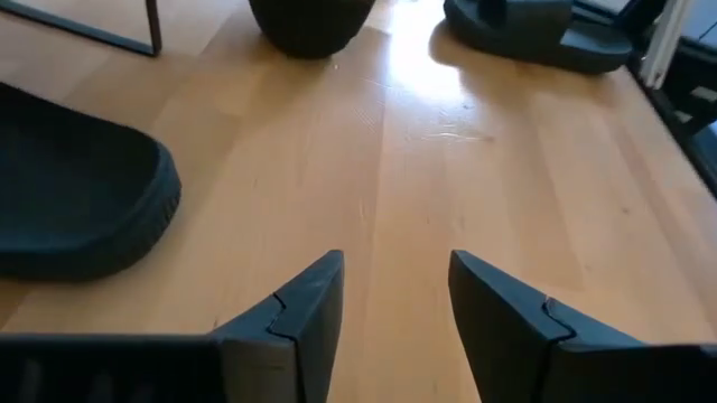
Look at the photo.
[request] How far am I from the black slide at 91,186, measured at the fingertips?
[reply] 144mm.
